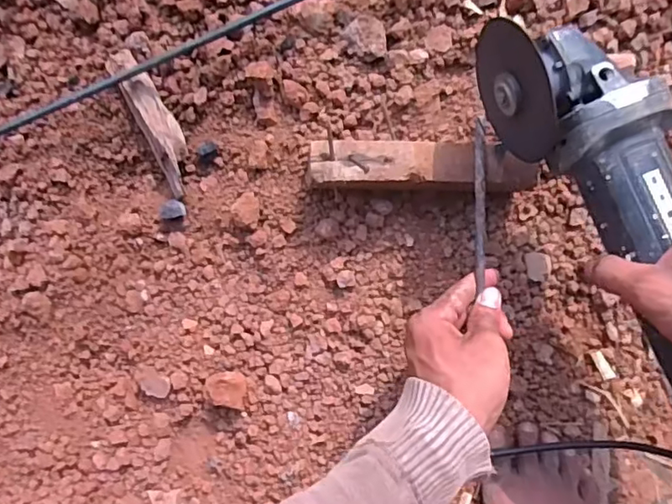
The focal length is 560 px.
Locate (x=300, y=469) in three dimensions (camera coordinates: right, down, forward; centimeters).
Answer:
(-3.3, 20.5, 52.2)

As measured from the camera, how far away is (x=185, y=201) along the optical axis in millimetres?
519

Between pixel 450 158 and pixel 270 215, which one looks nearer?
pixel 450 158

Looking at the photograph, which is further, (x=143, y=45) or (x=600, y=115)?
(x=143, y=45)

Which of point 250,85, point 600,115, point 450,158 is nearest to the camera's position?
point 600,115

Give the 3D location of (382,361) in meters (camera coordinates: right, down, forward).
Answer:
(0.043, 0.101, 0.516)

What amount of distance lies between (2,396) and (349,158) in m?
0.405

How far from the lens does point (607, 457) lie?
505 mm

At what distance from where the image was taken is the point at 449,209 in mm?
511

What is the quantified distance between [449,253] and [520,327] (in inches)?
3.69

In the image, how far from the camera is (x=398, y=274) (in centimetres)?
51.2

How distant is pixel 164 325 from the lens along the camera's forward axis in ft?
1.702

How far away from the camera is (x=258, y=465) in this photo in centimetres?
52.4

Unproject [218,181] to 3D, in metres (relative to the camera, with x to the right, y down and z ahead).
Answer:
(-0.109, -0.065, 0.521)

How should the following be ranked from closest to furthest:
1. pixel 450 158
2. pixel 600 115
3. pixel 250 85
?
pixel 600 115 < pixel 450 158 < pixel 250 85

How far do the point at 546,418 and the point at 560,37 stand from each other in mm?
327

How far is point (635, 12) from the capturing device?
49.7cm

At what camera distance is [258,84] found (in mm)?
497

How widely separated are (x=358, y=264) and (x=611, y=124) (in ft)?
0.769

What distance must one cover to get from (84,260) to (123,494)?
0.738ft

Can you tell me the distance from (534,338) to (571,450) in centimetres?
10.5

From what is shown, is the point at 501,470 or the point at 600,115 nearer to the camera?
the point at 600,115

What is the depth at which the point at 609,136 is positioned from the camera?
359 mm
